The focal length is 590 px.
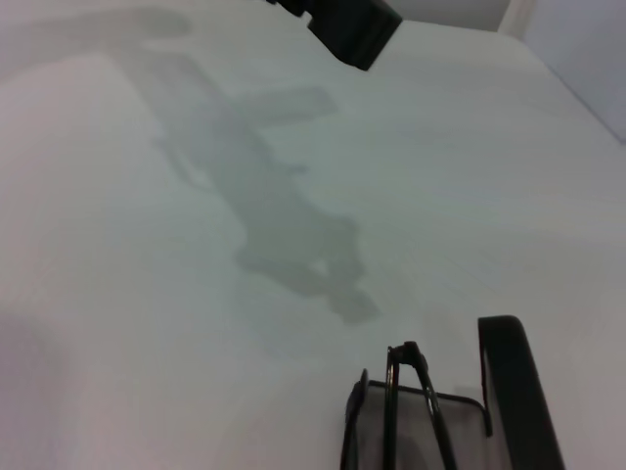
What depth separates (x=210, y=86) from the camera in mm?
473

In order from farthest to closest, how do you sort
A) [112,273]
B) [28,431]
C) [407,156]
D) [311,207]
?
[407,156] > [311,207] > [112,273] > [28,431]

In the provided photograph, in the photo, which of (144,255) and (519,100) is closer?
(144,255)

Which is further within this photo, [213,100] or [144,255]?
[213,100]

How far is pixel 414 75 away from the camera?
0.574 meters

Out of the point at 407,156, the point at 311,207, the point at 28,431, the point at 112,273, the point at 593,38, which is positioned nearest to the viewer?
the point at 28,431

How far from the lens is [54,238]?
325 mm

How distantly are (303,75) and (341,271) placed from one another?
0.762 ft

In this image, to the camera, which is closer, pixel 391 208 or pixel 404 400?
pixel 404 400

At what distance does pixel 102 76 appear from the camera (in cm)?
44.6

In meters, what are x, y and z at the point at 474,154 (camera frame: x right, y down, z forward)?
(0.129, -0.069, 0.493)

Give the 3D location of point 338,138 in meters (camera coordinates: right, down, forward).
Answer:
(0.015, -0.077, 0.464)

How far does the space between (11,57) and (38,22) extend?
60 mm

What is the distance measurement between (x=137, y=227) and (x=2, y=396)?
12.0 centimetres

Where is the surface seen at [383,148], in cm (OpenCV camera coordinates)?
(5.1, -7.0, 46.9)

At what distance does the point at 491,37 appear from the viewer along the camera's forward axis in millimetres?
690

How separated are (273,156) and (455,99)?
8.57 inches

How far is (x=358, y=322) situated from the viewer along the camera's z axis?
0.333 metres

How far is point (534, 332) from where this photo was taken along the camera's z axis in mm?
357

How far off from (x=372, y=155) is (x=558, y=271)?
0.158 m

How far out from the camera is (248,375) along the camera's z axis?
0.958 ft

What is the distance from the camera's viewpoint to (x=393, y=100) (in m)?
0.528

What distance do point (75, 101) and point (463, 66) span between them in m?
0.383
